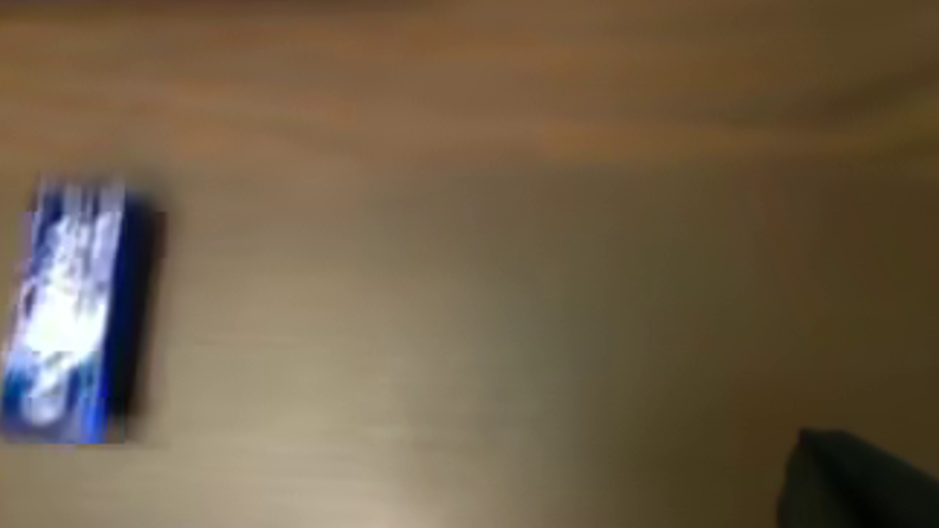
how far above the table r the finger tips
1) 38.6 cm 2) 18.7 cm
2
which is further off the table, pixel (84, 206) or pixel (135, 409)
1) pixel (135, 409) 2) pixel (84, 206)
2
